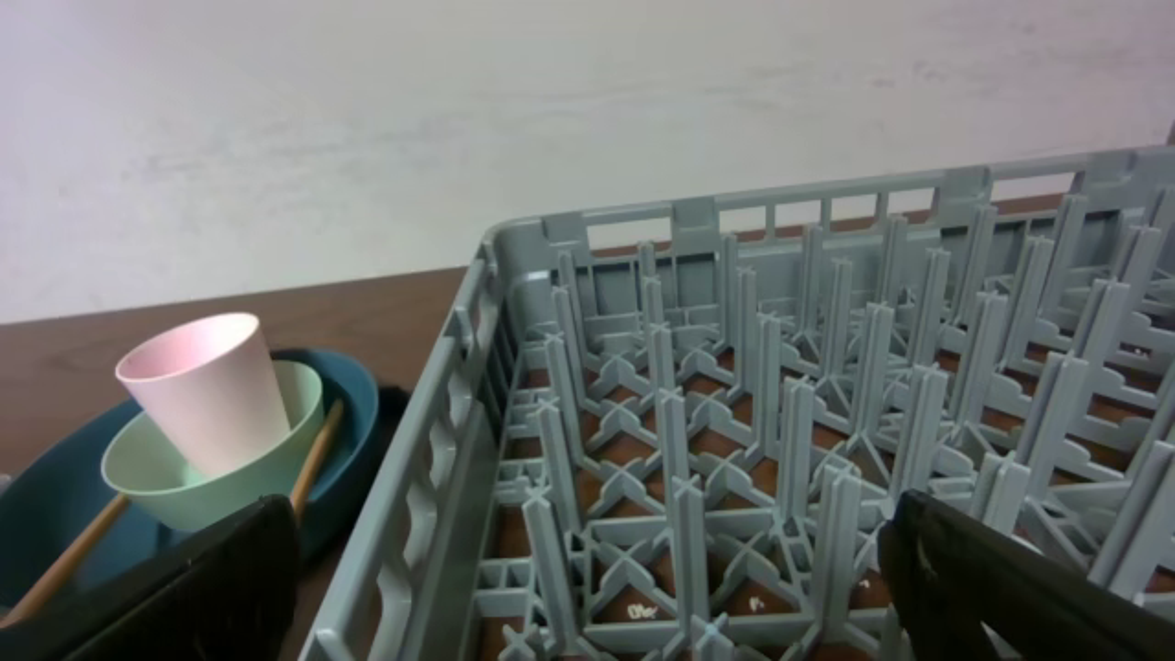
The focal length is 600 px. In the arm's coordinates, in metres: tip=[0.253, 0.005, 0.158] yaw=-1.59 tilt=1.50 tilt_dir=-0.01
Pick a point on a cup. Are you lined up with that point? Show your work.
Cup: pixel (197, 377)
Where the gripper would land, going straight down: below the image
Gap right in the image ≈ -0.217 m
Gap up in the image ≈ 0.193 m
Image right, in the arm's axes = (cos(yaw), sin(yaw)) = (cos(-1.59), sin(-1.59)) = (-0.019, -1.000)
Image up, in the arm's axes = (-sin(yaw), cos(yaw)) = (1.000, -0.019)
Move = gap right × image right + gap up × image up = -0.217 × (-0.019, -1.000) + 0.193 × (1.000, -0.019) = (0.197, 0.213) m
Target = tip + move = (0.253, 0.005) + (0.197, 0.213) = (0.450, 0.218) m
Length of the move = √(0.197² + 0.213²) = 0.290 m
Lined up (within 0.02 m)? 0.290 ≥ 0.02, so no
